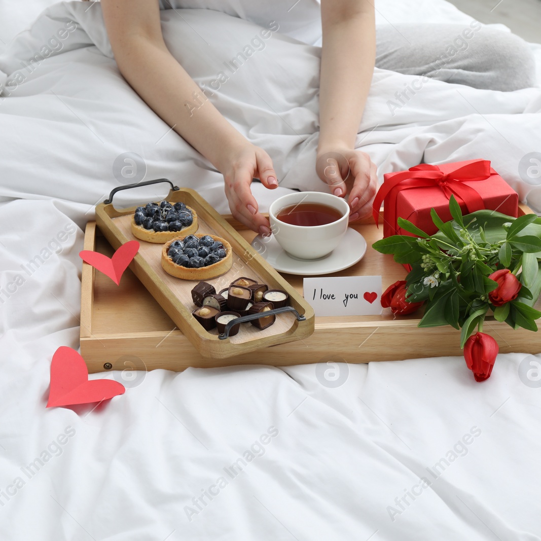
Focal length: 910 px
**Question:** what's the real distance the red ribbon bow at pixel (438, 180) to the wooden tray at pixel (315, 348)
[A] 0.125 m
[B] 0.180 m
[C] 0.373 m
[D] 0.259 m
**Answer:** [D]

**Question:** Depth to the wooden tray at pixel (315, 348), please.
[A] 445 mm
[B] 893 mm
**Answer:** [B]

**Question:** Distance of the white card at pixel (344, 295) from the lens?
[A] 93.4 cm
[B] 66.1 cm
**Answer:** [A]

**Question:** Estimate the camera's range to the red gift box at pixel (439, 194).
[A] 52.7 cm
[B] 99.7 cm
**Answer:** [B]

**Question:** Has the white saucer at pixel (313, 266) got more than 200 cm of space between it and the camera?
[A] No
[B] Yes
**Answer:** [A]

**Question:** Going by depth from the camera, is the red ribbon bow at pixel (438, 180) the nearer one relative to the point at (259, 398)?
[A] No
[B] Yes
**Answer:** [A]

